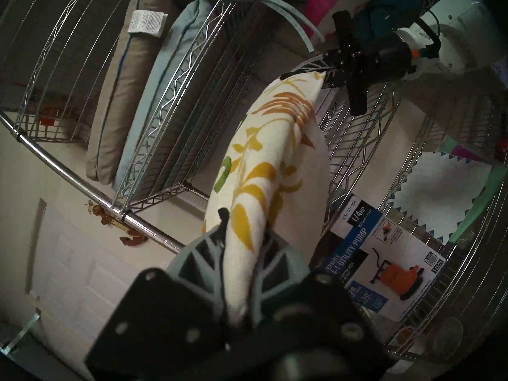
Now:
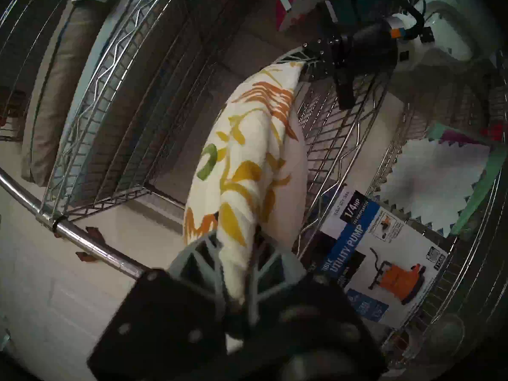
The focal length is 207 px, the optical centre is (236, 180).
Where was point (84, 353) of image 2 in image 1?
hidden
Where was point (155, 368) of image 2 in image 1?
on the gripper
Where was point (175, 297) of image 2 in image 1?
on the gripper
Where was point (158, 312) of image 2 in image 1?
on the gripper
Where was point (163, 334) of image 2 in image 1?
on the gripper
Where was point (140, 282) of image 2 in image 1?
on the gripper
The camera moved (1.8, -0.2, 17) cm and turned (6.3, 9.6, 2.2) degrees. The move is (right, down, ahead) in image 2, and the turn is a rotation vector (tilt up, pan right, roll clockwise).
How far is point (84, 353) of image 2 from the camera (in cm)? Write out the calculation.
In image 1: hidden, so can't triangulate
Estimated depth: about 67.0 cm
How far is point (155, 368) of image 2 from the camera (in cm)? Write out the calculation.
In image 1: it moves with the camera, so can't triangulate
Estimated depth: about 4.2 cm
